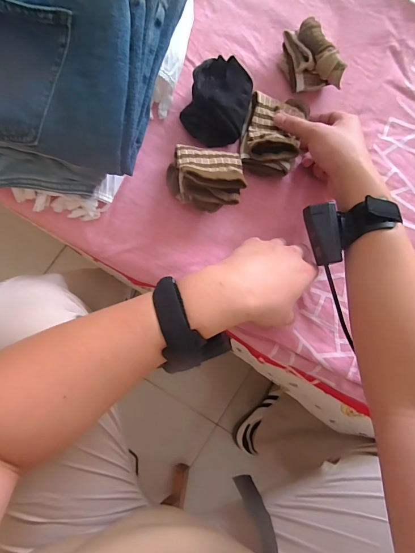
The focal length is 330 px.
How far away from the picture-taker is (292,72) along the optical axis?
1.506 ft

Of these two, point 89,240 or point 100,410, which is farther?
point 89,240

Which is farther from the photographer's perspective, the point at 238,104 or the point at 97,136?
the point at 238,104

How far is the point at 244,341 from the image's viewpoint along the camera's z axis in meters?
0.449

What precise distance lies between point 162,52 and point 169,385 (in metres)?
0.778

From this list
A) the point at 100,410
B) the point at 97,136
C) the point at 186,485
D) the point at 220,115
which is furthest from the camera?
the point at 186,485

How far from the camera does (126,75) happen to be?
0.314 metres

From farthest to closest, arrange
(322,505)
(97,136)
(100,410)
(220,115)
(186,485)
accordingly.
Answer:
1. (186,485)
2. (322,505)
3. (220,115)
4. (97,136)
5. (100,410)

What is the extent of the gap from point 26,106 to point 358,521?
60.4 cm

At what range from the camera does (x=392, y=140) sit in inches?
19.59

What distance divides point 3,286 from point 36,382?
154 millimetres

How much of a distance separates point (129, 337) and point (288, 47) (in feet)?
1.424

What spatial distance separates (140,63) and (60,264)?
25.32 inches

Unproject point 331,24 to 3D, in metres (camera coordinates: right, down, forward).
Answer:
(0.182, -0.372, 0.488)

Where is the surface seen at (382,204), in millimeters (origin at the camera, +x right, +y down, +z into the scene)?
(185, -76, 350)

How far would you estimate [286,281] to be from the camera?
1.049 ft

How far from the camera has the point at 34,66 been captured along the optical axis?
1.028ft

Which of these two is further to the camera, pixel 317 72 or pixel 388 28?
pixel 388 28

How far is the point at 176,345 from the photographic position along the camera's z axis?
0.917ft

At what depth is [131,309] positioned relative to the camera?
0.281 metres

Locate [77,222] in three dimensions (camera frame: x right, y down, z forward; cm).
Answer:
(-16.4, -6.7, 41.8)

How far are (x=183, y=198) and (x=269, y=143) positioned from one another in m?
0.128

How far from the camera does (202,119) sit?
1.355 ft
